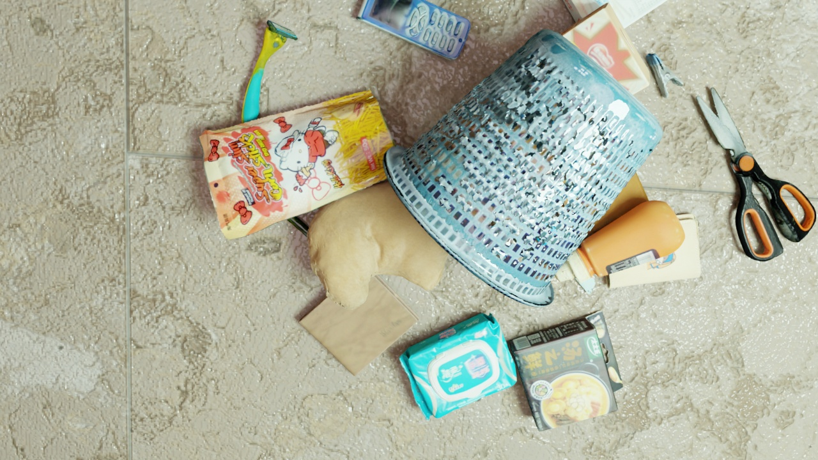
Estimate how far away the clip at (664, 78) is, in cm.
69.0
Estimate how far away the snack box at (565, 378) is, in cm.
73.6
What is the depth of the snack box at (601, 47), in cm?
64.2
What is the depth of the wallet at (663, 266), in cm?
72.4
